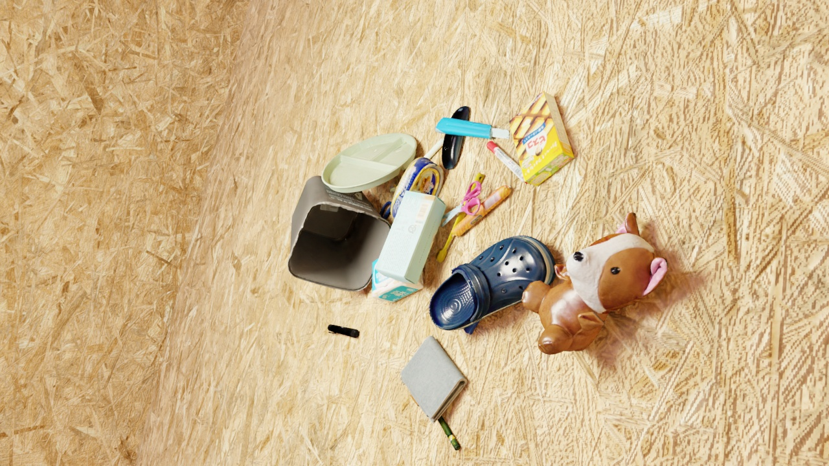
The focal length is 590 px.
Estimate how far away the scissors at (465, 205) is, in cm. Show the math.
Edge pixels: (478, 181), (441, 226)
Actual size parallel to the image plane ≈ 11.0 cm
Apparent size = √((478 − 441)² + (226 − 181)²) = 58 px
Distance from the camera = focal length × actual size / apparent size = 590 × 11.0 / 58 = 111.9 cm
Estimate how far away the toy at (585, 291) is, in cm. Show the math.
Edge pixels: (539, 349), (666, 260)
Actual size parallel to the image plane ≈ 20.6 cm
Apparent size = √((666 − 539)² + (349 − 260)²) = 155 px
Distance from the camera = focal length × actual size / apparent size = 590 × 20.6 / 155 = 78.4 cm
